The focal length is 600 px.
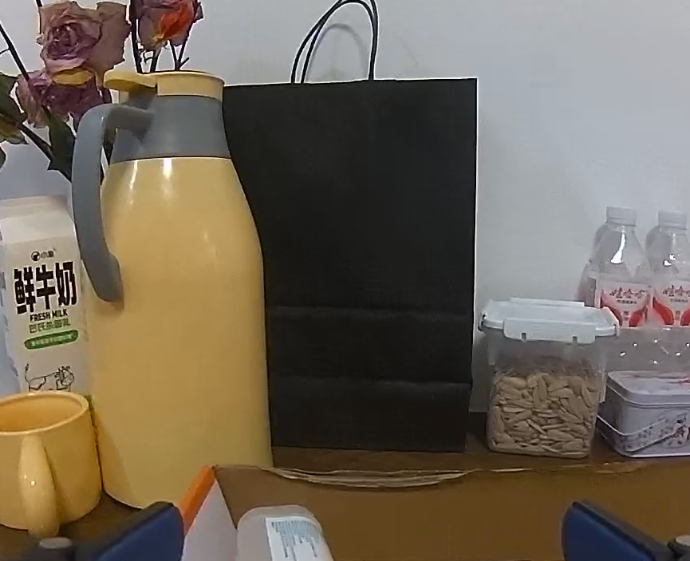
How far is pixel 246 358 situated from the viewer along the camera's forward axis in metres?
0.426

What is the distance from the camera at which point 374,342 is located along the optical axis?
20.26 inches

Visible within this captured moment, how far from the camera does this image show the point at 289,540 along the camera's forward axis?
242 mm

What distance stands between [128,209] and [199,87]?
0.329ft

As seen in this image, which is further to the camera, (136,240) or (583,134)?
(583,134)

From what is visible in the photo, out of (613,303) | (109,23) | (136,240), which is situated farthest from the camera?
(613,303)

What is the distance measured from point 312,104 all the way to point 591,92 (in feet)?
0.980

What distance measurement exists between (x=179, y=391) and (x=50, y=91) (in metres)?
0.263

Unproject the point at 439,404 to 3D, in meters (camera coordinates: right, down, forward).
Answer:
(0.082, 0.107, 0.508)

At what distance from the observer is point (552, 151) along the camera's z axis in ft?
1.929

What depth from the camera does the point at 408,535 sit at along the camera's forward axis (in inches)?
12.60

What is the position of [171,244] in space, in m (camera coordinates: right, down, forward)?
(-0.113, -0.025, 0.381)

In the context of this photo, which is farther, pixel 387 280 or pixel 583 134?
pixel 583 134

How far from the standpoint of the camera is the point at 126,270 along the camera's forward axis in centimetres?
37.1

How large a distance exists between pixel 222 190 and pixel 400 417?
25.1cm

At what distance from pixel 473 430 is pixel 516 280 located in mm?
166

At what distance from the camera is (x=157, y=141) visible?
389mm

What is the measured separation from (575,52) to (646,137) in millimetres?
119

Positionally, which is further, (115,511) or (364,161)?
(364,161)

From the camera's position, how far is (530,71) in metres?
0.580

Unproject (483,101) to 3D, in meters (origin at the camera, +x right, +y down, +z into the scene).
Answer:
(0.140, -0.188, 0.589)

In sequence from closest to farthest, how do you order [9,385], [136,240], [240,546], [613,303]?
[240,546], [136,240], [613,303], [9,385]

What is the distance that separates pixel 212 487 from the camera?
0.305 metres
